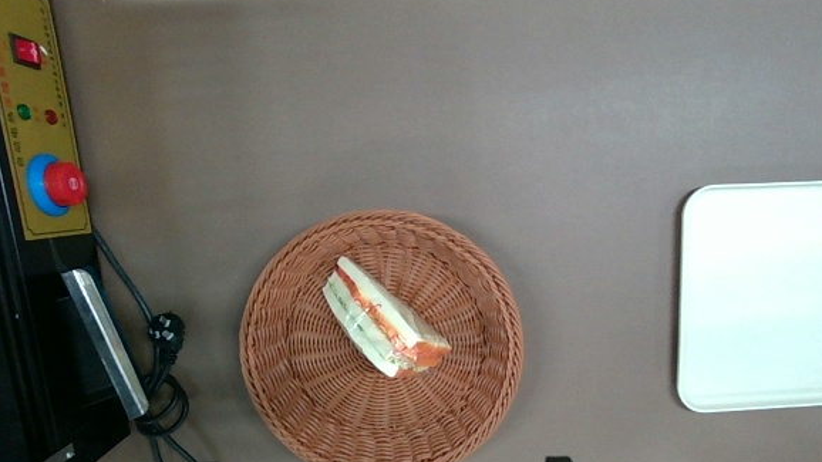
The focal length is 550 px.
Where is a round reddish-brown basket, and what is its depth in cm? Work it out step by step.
Location: (285, 387)
Edge pixels: (241, 346), (522, 346)
Size in pixels = 522 − 241 = 281 px
Actual size ≈ 29.0 cm
Distance from the camera = focal length × actual size ÷ size in pixels = 550 × 29.0 ÷ 281 = 56.8 cm
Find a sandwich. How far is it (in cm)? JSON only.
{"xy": [383, 321], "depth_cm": 51.6}
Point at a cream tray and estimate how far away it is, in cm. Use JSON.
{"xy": [795, 294], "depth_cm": 63.6}
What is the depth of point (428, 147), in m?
0.594
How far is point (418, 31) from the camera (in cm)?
57.5
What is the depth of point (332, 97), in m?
0.582
